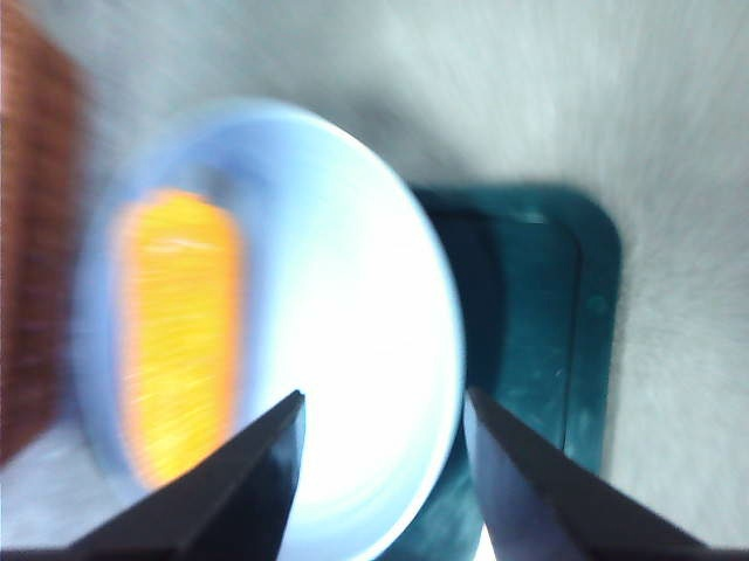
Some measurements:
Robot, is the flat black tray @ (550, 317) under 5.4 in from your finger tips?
Yep.

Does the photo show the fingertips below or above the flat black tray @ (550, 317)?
Below.

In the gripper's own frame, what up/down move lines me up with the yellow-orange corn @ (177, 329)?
Down by 1.0 in.

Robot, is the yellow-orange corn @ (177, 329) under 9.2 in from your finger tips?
Yep.

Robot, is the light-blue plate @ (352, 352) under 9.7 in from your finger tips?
Yep.

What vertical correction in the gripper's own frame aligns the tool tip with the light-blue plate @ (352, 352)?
Down by 1.5 in.

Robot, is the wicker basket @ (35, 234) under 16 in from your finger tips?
Yep.

